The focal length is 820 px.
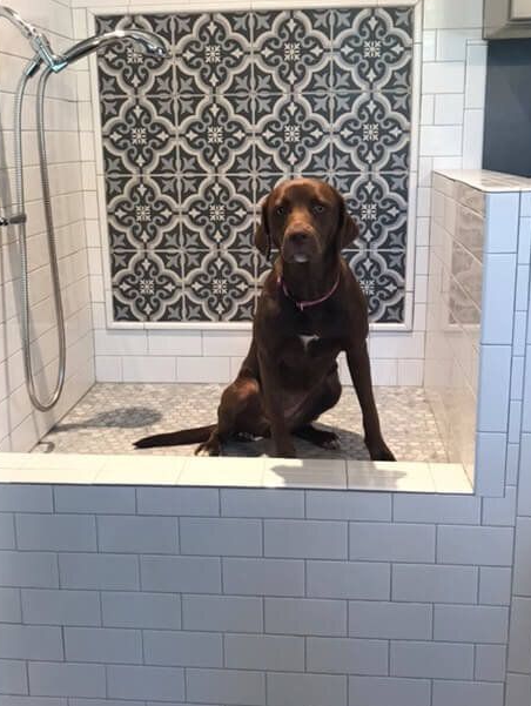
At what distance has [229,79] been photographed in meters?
2.27

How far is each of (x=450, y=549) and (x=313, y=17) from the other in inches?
57.3

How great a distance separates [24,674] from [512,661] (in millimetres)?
978

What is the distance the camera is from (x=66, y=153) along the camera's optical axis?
221cm

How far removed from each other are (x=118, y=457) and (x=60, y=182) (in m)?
0.86

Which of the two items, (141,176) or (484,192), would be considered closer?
(484,192)

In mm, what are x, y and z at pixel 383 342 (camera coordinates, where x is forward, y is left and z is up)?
(2440, -349, 32)

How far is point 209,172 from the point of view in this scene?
91.9 inches

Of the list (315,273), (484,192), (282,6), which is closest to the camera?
(484,192)

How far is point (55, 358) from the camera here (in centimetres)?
216

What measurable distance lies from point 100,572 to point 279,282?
0.70m

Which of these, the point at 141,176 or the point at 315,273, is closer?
the point at 315,273

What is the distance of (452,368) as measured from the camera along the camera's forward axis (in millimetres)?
1865

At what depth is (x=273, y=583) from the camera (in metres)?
1.60

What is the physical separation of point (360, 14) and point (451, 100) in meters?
0.34

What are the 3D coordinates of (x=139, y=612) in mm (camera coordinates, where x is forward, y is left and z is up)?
(1644, 252, -517)

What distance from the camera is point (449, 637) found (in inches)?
63.4

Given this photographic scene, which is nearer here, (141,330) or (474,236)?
(474,236)

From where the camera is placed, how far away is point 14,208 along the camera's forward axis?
187 centimetres

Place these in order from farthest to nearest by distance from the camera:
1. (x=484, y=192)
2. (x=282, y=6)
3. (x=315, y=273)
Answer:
(x=282, y=6), (x=315, y=273), (x=484, y=192)

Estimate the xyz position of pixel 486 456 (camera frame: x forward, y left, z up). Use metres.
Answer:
(1.52, -0.41, -0.19)

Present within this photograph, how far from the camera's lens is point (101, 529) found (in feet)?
5.28

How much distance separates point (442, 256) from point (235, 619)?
104 centimetres
